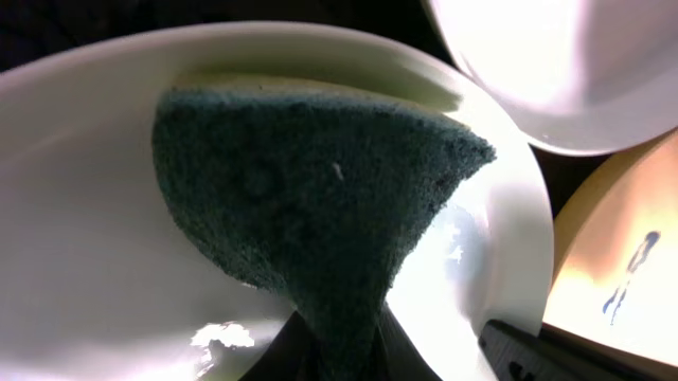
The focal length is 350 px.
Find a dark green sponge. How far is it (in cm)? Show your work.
Location: (311, 169)
Endpoints: (158, 108), (403, 258)
Size in pixels = √((403 − 158)² + (258 − 108)²) = 287 px
Physical size ≈ 6.3 cm
Distance from the camera = focal length × physical size / size in pixels = 350 × 6.3 / 287 = 7.7 cm
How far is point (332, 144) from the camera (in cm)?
7.2
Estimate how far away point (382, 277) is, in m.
0.078
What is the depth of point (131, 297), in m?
0.097
